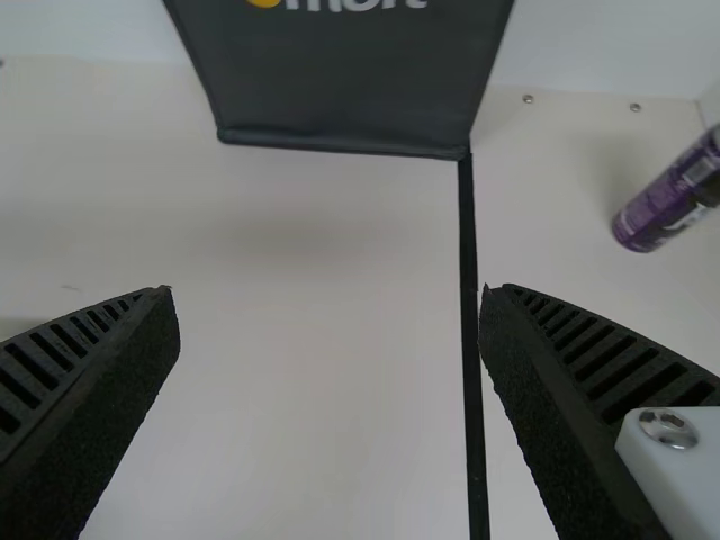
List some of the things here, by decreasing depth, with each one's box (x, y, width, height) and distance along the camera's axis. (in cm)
- black fabric bag: [164, 0, 348, 160]; 42.5 cm
- purple can: [612, 125, 108, 128]; 38.7 cm

